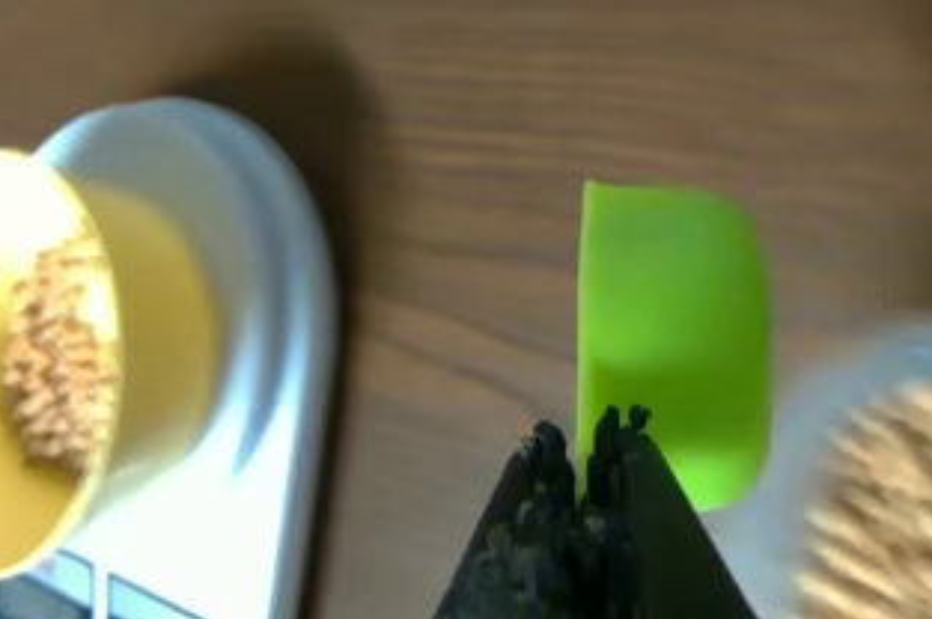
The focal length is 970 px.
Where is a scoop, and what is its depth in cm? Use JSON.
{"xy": [674, 293], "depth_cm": 11.2}
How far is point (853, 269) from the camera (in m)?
0.240
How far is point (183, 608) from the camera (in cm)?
31.1
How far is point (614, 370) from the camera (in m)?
0.110
